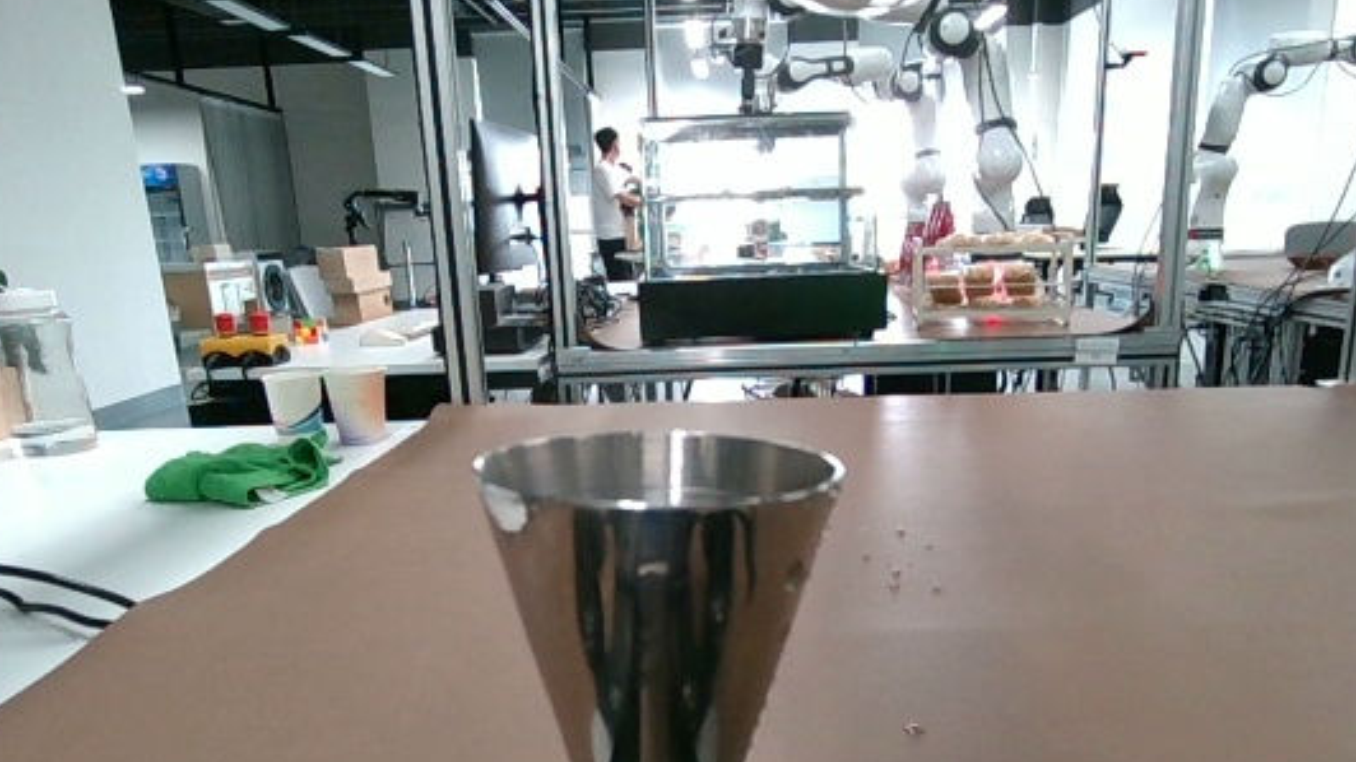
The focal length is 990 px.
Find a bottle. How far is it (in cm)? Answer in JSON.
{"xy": [44, 393], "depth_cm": 118.8}
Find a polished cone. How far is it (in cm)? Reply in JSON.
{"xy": [656, 551], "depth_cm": 10.9}
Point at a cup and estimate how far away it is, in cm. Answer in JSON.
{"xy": [355, 388], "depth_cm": 117.5}
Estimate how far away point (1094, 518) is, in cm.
76.1
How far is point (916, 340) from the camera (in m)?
1.913
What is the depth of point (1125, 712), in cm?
47.2
